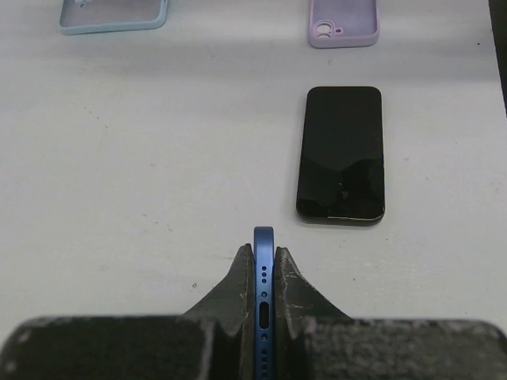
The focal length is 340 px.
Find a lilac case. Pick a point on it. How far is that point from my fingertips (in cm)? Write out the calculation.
Where the fingertips would meet: at (267, 253), depth ≈ 14.9 cm
Lilac case: at (341, 24), depth ≈ 37.9 cm
Forward = object depth - fingertip depth = 37.9 - 14.9 = 23.0 cm
Right of the fingertips ≈ 8.0 cm
Down from the fingertips ≈ -22.8 cm
Distance = √(forward² + right² + down²) = √(23.0² + 8.0² + (-22.8)²) = 33.4 cm
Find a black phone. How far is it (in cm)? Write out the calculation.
Position in the image: (341, 188)
Opposite edges: (301, 155), (383, 155)
Size in the image = 383 - 301 = 82 px
Actual size ≈ 7.0 cm
Distance = focal length × actual size / size in the image = 340 × 7.0 / 82 = 29.0 cm
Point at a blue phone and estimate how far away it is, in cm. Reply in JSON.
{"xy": [264, 236], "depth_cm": 13.0}
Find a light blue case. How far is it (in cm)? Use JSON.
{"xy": [82, 17], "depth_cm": 47.1}
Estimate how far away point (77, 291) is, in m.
0.29
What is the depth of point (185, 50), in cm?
40.7
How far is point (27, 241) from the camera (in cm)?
31.9
